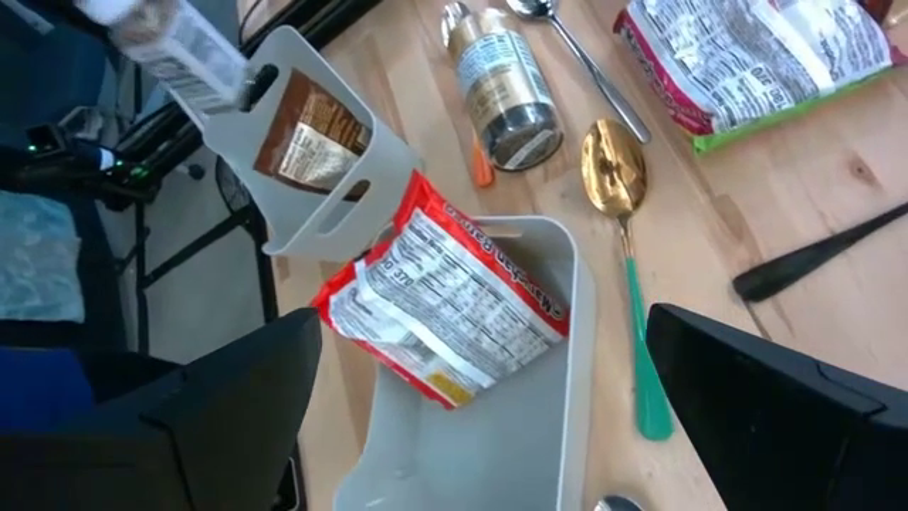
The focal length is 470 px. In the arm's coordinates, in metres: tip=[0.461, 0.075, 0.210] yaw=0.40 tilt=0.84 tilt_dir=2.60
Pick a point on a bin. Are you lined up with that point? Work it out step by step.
Bin: pixel (305, 158)
Spot straight below the gripper: (657, 367)
Error right in the image ≈ -0.206 m
Error up in the image ≈ 0.149 m
Image right, in the arm's axes = (cos(yaw), sin(yaw)) = (cos(0.40), sin(0.40)) = (0.921, 0.389)
Image up, in the arm's axes = (-sin(yaw), cos(yaw)) = (-0.389, 0.921)
Move = error right · image right + error up · image up = -0.206 · (0.921, 0.389) + 0.149 · (-0.389, 0.921) = (-0.248, 0.057) m
Target = tip + move = (0.461, 0.075) + (-0.248, 0.057) = (0.213, 0.132) m
Length of the move = √((-0.248)² + 0.057²) = 0.254 m
Lined up (within 0.02 m)? 0.254 ≥ 0.02, so no
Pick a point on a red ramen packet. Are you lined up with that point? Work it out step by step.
Red ramen packet: pixel (441, 304)
Spot straight below the gripper: (657, 367)
Error right in the image ≈ -0.101 m
Error up in the image ≈ 0.035 m
Image right, in the arm's axes = (cos(yaw), sin(yaw)) = (cos(0.40), sin(0.40)) = (0.921, 0.389)
Image up, in the arm's axes = (-sin(yaw), cos(yaw)) = (-0.389, 0.921)
Move = error right · image right + error up · image up = -0.101 · (0.921, 0.389) + 0.035 · (-0.389, 0.921) = (-0.107, -0.007) m
Target = tip + move = (0.461, 0.075) + (-0.107, -0.007) = (0.354, 0.068) m
Length of the move = √((-0.107)² + (-0.007)²) = 0.107 m
Lined up (within 0.02 m)? 0.107 ≥ 0.02, so no
